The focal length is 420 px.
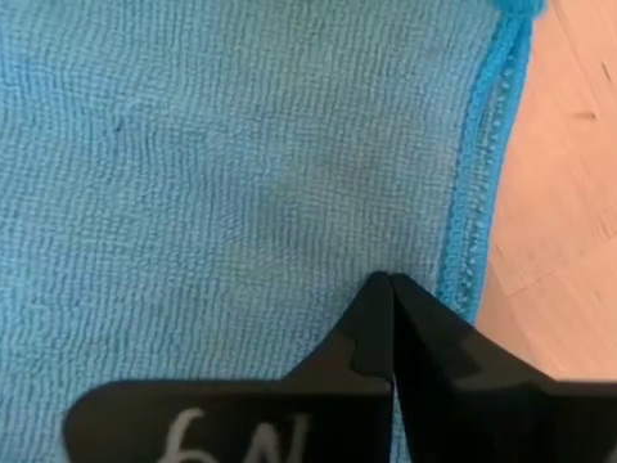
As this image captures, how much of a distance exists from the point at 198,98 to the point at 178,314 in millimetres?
50

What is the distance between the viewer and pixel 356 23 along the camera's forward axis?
0.100 metres

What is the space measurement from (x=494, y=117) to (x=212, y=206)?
0.073 m

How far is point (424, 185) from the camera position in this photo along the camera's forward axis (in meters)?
0.102

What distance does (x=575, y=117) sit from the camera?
0.335 feet

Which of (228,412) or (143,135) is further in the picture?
(143,135)

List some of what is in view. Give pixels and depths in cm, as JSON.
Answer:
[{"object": "stitched hem", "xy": [476, 193], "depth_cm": 10.2}]

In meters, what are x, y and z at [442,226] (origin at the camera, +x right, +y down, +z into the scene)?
(0.034, -0.001, 0.103)

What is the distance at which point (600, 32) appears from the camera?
10.1 centimetres

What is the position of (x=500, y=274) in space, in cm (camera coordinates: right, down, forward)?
(5.0, 1.1, 10.4)

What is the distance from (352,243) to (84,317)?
0.064 meters

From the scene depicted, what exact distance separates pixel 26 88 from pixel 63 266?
1.56 inches

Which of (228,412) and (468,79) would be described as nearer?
(228,412)

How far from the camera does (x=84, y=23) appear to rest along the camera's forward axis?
0.311ft

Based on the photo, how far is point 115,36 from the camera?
9.6 centimetres

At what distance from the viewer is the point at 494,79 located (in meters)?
0.101

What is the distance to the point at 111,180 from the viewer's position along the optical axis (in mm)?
98
